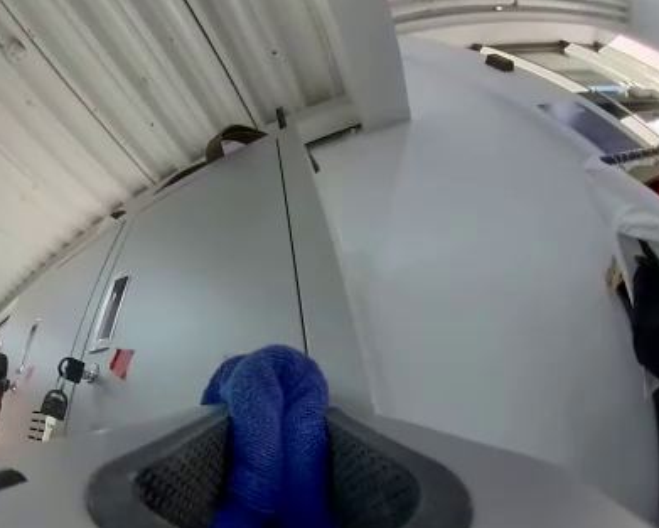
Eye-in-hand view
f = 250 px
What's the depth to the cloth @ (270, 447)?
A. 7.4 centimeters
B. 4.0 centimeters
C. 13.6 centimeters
A. 7.4 centimeters

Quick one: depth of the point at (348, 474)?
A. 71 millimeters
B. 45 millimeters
A. 71 millimeters

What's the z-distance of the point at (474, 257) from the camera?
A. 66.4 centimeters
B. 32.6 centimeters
A. 66.4 centimeters

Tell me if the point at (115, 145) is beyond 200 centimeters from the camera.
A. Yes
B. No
B. No

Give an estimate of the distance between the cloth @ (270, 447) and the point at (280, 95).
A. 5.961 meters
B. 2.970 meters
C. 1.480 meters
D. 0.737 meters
C. 1.480 meters

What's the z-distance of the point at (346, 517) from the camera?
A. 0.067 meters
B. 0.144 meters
A. 0.067 meters

